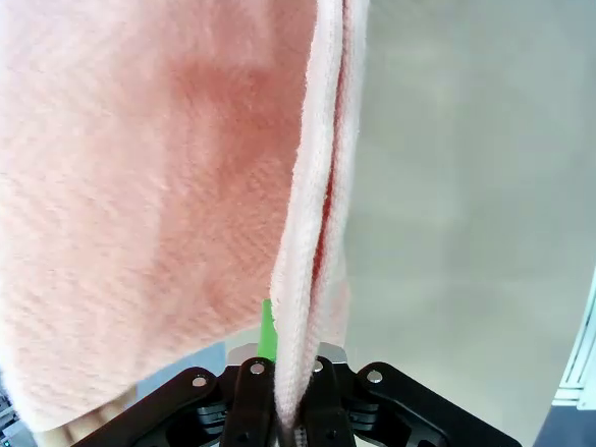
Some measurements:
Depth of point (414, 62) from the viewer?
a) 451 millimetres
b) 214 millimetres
a)
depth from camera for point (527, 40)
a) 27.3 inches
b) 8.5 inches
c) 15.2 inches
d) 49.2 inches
c)
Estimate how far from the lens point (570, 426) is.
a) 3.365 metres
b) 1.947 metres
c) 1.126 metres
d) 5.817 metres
c)
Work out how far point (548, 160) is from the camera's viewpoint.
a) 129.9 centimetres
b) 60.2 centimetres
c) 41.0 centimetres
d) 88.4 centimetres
c)
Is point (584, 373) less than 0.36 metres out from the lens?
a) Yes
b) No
b)
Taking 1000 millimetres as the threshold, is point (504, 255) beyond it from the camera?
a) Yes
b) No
b)
